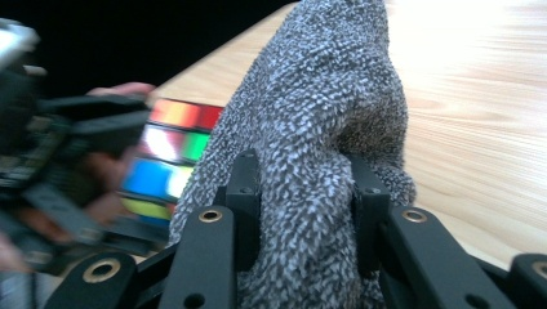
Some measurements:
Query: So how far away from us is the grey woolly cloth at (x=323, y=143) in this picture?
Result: 79 millimetres
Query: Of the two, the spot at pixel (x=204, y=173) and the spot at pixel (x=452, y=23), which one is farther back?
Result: The spot at pixel (x=452, y=23)
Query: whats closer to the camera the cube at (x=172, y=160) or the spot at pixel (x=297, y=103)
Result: The spot at pixel (x=297, y=103)
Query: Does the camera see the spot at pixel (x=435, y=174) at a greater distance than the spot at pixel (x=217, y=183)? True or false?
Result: True
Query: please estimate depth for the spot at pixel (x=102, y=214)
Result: 188 millimetres
